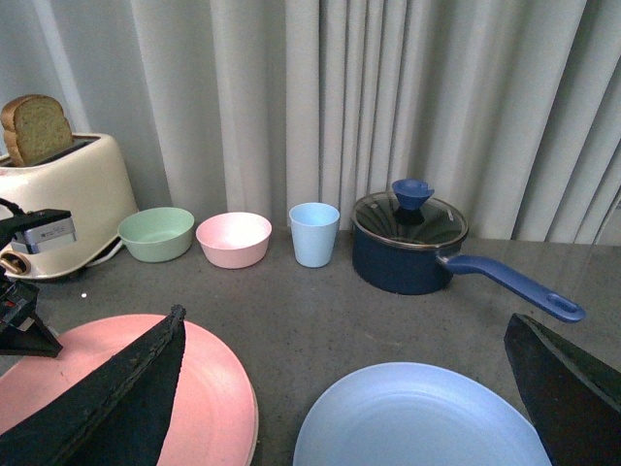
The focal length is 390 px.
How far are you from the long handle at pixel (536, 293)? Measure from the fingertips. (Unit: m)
0.399 metres
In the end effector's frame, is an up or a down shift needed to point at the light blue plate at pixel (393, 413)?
down
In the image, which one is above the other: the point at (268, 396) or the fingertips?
the fingertips
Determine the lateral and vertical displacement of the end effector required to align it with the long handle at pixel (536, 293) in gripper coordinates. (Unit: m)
right by 0.237 metres, then down by 0.193 metres
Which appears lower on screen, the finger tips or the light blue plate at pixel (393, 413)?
the light blue plate at pixel (393, 413)
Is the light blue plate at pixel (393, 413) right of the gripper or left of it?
right
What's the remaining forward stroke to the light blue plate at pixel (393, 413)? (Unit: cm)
16.5 centimetres
